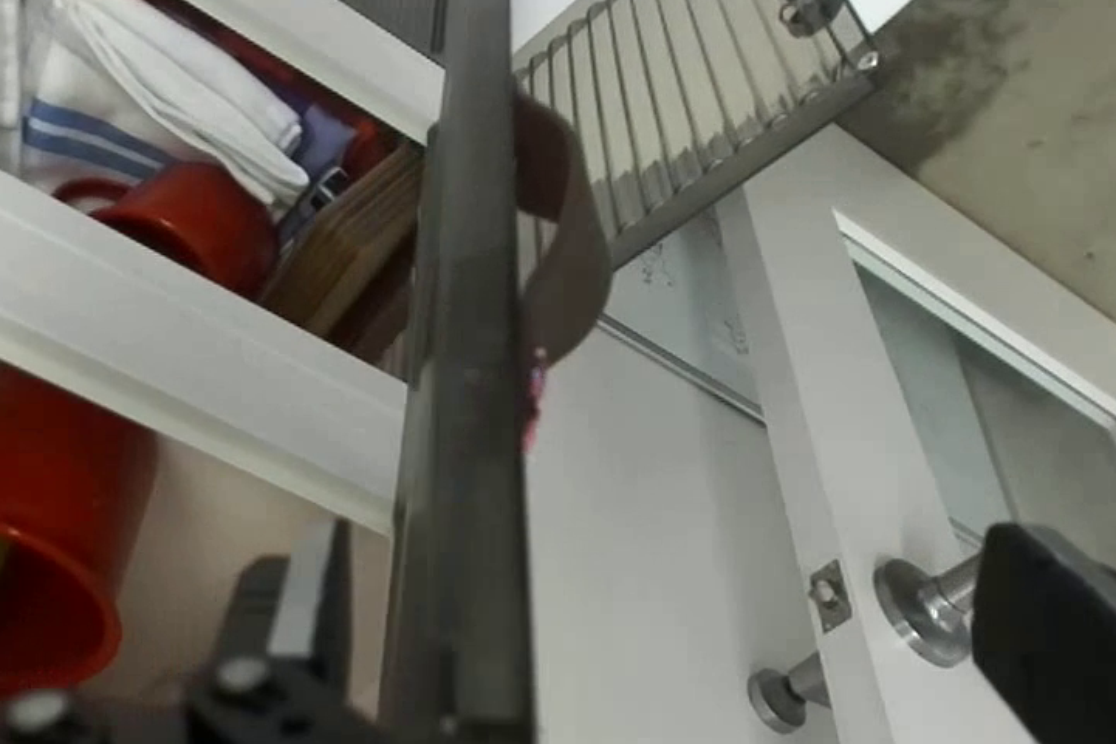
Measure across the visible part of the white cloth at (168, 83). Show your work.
True size: about 11.6 cm
Opposite edges: (24, 70), (273, 93)
Size in the image = sqrt((273 - 24)^2 + (93 - 70)^2) = 250 px
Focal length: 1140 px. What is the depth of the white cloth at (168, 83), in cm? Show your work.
Distance from the camera = focal length * true size / size in the image = 1140 * 11.6 / 250 = 52.9 cm
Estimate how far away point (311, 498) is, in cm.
36.1
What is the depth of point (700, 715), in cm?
94.7
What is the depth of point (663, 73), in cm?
42.8
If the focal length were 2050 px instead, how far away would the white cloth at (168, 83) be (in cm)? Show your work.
Distance from the camera = focal length * true size / size in the image = 2050 * 11.6 / 250 = 95.1 cm
